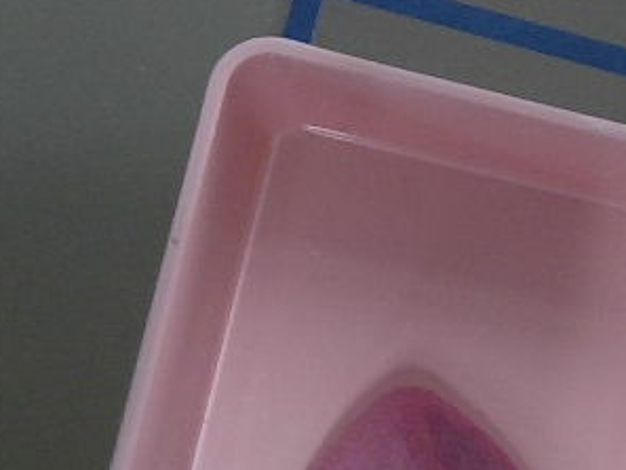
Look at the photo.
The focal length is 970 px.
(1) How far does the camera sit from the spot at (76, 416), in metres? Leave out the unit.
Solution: 0.347
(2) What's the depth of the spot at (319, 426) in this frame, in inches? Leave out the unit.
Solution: 13.5
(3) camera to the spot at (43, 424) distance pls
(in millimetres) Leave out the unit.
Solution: 347
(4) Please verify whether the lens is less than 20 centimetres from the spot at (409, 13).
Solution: No.
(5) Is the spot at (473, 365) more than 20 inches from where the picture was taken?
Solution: No.
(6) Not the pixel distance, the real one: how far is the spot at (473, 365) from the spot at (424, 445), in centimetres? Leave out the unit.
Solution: 3.7
